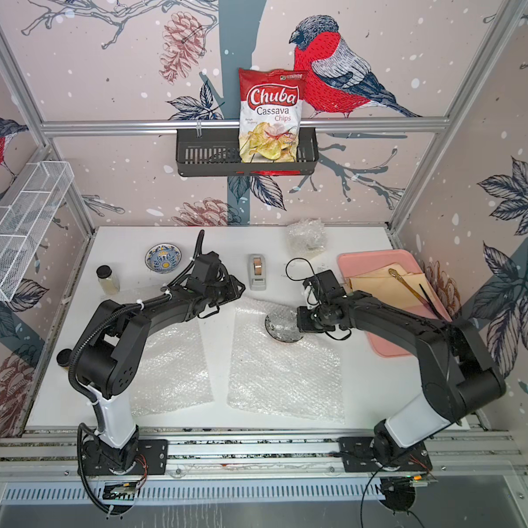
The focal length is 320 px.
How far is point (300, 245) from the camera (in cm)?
106.5
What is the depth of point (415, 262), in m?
1.104
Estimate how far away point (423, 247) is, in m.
1.107
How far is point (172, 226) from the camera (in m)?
1.266
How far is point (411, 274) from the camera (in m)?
1.063
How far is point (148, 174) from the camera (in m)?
1.093
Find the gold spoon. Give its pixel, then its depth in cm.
(391, 271), 108.4 cm
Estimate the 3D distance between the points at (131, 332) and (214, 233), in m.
0.795
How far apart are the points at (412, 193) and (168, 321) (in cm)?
97.8
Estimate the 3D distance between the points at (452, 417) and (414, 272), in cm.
71.4
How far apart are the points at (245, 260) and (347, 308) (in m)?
0.500
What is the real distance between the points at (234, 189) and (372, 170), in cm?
47.7
